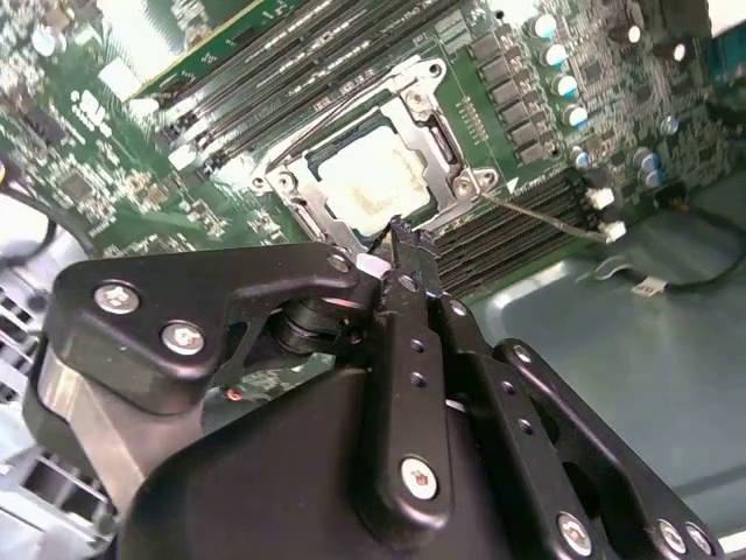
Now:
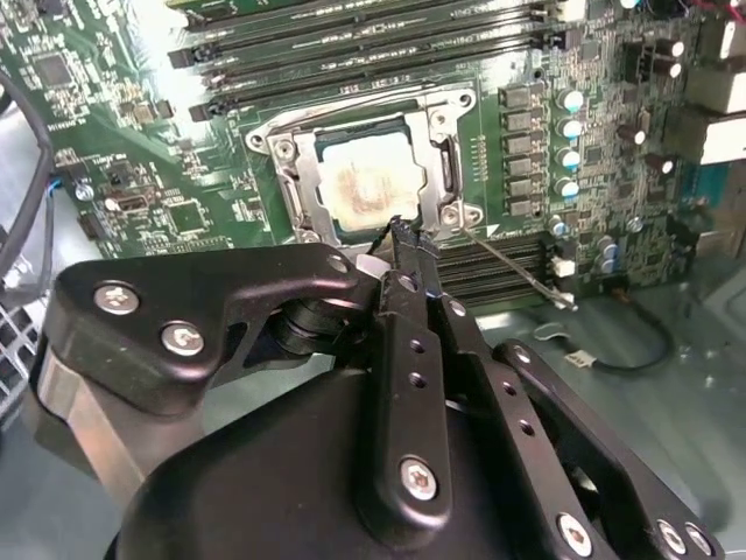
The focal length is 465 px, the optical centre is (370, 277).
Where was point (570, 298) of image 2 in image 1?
[618, 228]
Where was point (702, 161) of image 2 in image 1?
[713, 31]
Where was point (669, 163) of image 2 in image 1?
[681, 48]
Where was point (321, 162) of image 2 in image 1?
[320, 181]
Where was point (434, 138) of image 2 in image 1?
[418, 118]
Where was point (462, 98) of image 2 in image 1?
[431, 69]
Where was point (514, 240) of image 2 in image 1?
[540, 188]
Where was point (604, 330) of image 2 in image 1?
[670, 248]
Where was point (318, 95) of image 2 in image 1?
[296, 120]
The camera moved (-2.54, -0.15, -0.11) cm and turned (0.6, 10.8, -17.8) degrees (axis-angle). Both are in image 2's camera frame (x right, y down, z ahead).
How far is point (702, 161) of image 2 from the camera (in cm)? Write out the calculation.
Same point in image 1: (713, 31)
Lens distortion: small
Without the rotation = (713, 31) rotated by (-0.6, -10.8, 17.8) degrees = (641, 155)
Shift in x = 641 - 702 = -61 px
Pixels from centre = 641 - 370 = 271 px
Depth = (focal length × move right - pixels from centre × move ahead) / shift = (465 × (-2.54) - 271 × (-0.11)) / (-61) = (-1181.1 - (-29.81)) / (-61) = -1151.29 / (-61) = 18.9 cm
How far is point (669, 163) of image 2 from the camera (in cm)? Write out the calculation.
Same point in image 1: (681, 48)
Lens distortion: small
Without the rotation = (681, 48) rotated by (-0.6, -10.8, 17.8) degrees = (613, 160)
Shift in x = 613 - 669 = -56 px
Pixels from centre = 613 - 370 = 243 px
Depth = (focal length × move right - pixels from centre × move ahead) / shift = (465 × (-2.54) - 243 × (-0.11)) / (-56) = (-1181.1 - (-26.73)) / (-56) = -1154.37 / (-56) = 20.6 cm
